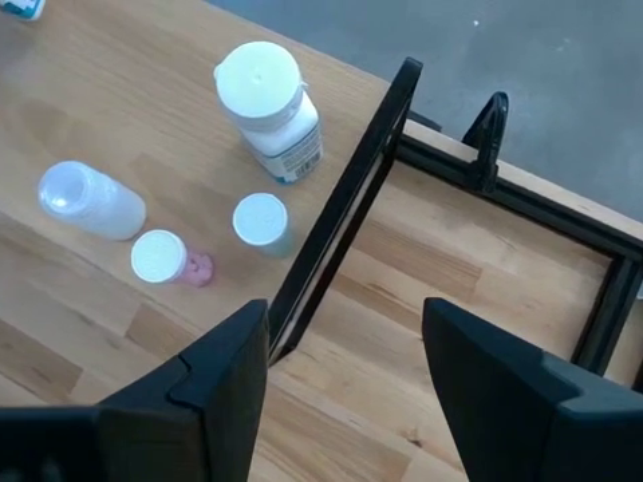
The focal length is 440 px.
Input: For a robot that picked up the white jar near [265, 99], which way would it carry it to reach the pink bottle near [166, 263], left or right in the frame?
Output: Left
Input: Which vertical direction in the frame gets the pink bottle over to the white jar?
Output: Up
